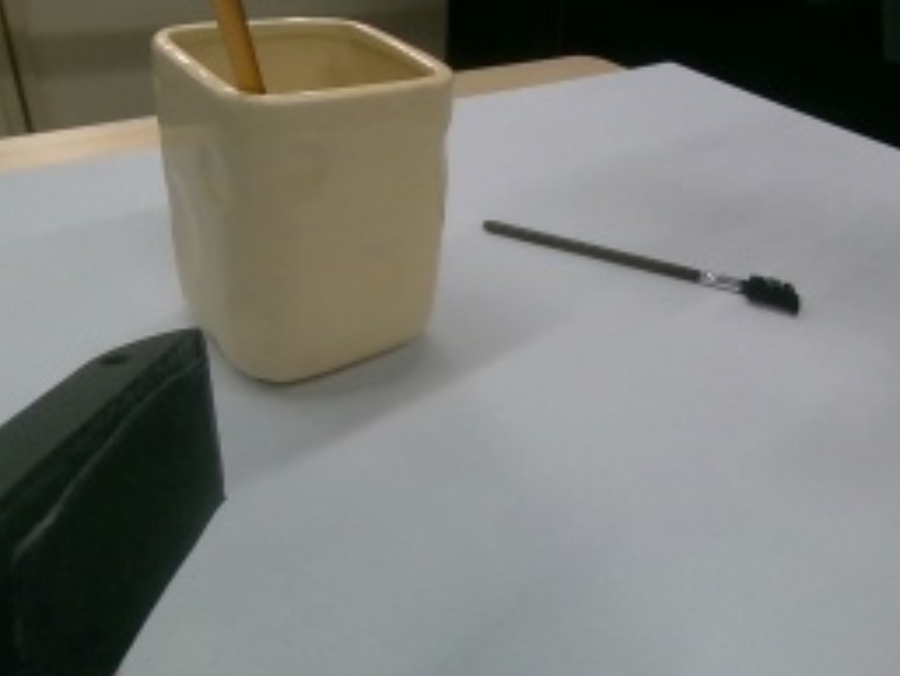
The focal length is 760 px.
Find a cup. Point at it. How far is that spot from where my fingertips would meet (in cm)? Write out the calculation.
Where the fingertips would meet: at (566, 354), depth ≈ 11.4 cm
Cup: at (306, 169), depth ≈ 22.8 cm
Forward = object depth - fingertip depth = 22.8 - 11.4 = 11.4 cm
Right of the fingertips ≈ -6.8 cm
Down from the fingertips ≈ -4.8 cm
Straight-line distance = √(forward² + right² + down²) = √(11.4² + (-6.8)² + (-4.8)²) = 14.1 cm
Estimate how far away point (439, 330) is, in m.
0.32
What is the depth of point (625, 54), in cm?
144.2
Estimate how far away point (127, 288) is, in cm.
31.5
